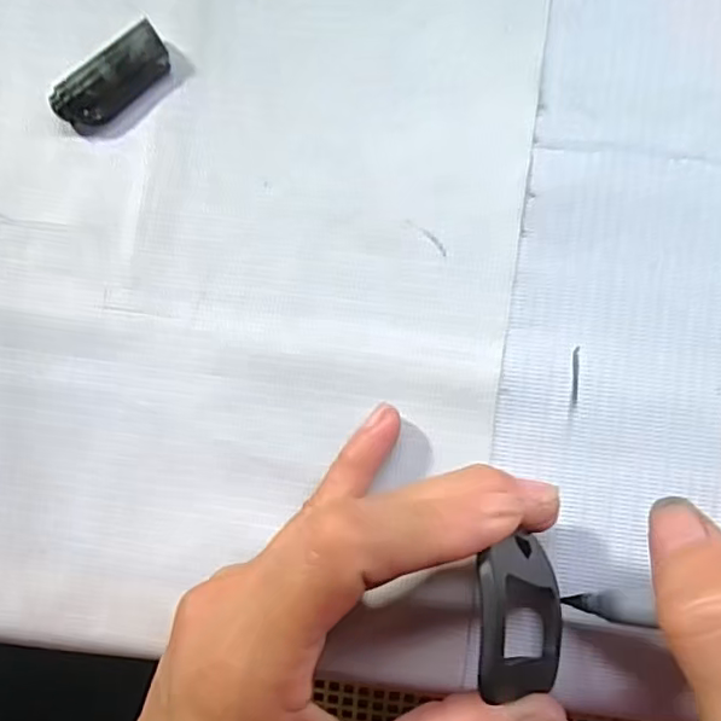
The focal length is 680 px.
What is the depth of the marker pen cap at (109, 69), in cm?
21.3
